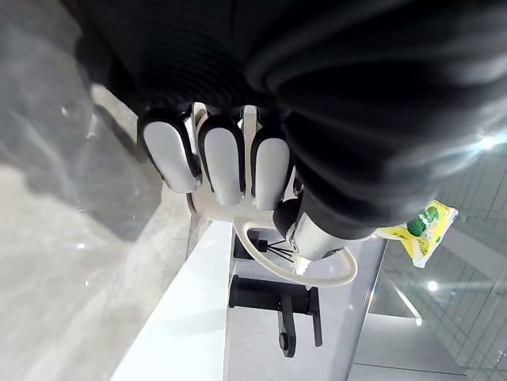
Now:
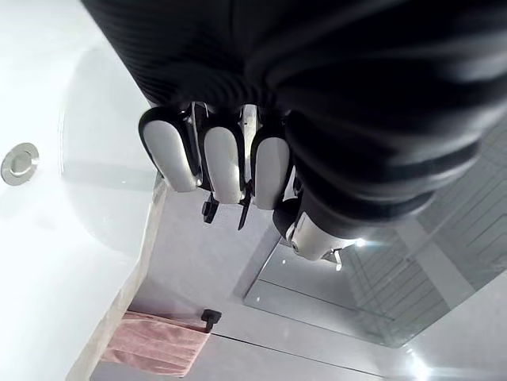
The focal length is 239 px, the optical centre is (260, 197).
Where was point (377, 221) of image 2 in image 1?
on the gripper
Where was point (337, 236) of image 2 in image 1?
on the gripper
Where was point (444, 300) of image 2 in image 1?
out of view
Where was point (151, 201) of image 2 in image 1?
[226, 337]
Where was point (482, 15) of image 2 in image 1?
on the gripper
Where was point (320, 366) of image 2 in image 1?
out of view
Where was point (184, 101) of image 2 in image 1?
on the gripper
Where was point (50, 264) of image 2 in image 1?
out of view
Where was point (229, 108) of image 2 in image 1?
on the gripper
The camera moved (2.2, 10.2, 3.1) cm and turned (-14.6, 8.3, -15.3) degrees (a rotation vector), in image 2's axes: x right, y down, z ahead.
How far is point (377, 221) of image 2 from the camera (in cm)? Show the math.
Same point in image 1: it moves with the camera, so can't triangulate
Depth ≈ 6.5 cm
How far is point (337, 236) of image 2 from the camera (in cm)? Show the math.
Same point in image 1: it moves with the camera, so can't triangulate
Depth ≈ 7.9 cm
